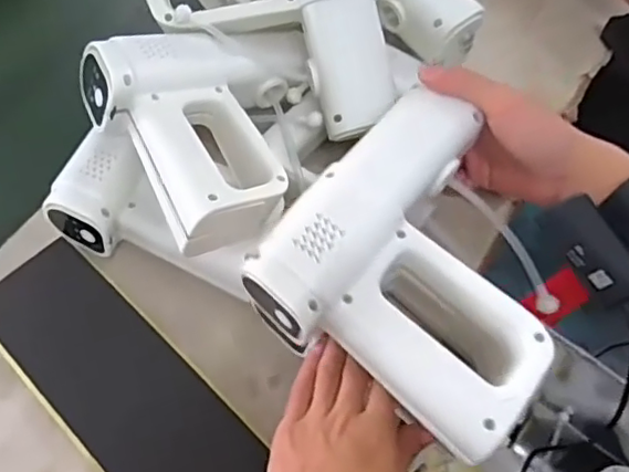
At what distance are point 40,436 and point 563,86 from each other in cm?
58.0

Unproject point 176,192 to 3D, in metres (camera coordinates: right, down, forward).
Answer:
(-0.094, -0.029, 0.422)

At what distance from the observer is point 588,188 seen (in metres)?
0.44

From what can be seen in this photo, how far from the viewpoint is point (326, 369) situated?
44.4cm

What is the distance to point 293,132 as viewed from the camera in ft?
1.73

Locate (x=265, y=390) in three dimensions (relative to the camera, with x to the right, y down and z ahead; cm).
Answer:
(-3.8, 11.5, 48.0)

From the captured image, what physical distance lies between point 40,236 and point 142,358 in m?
0.15

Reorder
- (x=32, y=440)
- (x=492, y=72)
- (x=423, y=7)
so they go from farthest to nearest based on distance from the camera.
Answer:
(x=492, y=72), (x=423, y=7), (x=32, y=440)

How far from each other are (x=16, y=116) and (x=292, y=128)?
1.080ft

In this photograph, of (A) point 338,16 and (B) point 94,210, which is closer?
(B) point 94,210

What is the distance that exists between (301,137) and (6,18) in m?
0.40

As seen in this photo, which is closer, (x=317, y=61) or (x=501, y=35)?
(x=317, y=61)

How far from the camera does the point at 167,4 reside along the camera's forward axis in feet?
1.63

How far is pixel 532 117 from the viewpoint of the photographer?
1.478ft

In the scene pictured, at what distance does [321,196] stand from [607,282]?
0.18m

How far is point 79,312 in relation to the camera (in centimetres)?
47.1

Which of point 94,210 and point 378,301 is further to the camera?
point 94,210

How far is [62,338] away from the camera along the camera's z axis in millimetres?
458

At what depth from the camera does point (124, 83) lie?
44.2 centimetres

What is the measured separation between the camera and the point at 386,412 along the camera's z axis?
0.41 m

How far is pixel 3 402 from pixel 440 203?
0.38 meters

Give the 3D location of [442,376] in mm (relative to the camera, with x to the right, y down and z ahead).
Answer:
(73, 82, 391)

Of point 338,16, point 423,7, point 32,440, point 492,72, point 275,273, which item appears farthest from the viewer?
point 492,72
